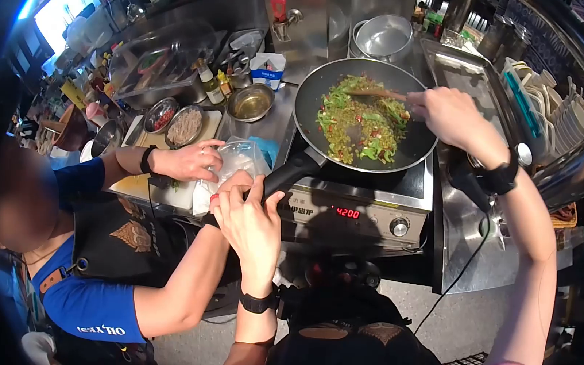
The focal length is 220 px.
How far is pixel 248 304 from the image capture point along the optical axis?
0.29 meters

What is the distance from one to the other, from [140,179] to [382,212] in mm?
772

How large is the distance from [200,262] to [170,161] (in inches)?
9.23

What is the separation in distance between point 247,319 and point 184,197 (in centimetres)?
42.3

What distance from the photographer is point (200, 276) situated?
0.999ft

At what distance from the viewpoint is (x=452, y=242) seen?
1.276ft

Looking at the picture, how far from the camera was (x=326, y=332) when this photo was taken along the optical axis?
28.4cm

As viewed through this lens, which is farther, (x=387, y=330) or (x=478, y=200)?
(x=387, y=330)

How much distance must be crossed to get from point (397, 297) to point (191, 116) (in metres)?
1.45

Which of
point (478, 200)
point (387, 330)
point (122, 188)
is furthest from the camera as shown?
point (122, 188)

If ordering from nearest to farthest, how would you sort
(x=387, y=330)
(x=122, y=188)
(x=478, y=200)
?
(x=478, y=200) → (x=387, y=330) → (x=122, y=188)

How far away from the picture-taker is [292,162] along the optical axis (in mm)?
364

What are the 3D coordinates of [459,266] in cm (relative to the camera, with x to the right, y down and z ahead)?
(36.2, 18.8, 36.3)

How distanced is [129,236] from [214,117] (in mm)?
487

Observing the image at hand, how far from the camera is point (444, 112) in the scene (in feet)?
0.72

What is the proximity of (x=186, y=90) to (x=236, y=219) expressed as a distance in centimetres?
68.0

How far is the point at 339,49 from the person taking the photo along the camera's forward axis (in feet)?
2.21

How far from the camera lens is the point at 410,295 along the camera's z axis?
3.712ft

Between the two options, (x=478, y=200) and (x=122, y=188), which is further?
(x=122, y=188)

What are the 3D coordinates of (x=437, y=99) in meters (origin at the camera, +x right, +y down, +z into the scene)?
(0.186, -0.109, 0.228)

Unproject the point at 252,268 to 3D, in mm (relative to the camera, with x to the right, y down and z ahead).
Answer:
(-55, 115, 285)

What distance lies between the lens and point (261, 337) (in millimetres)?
305
